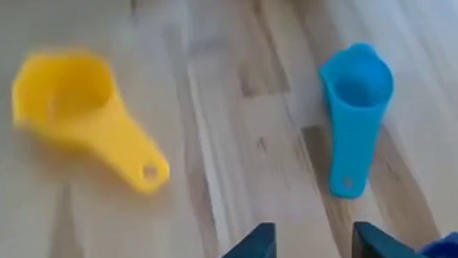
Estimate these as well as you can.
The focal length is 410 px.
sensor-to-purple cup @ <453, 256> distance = 12 inches
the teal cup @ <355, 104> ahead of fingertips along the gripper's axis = 11 inches
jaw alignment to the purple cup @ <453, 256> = right: 5 inches, down: 5 inches
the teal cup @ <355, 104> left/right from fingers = right: 2 inches
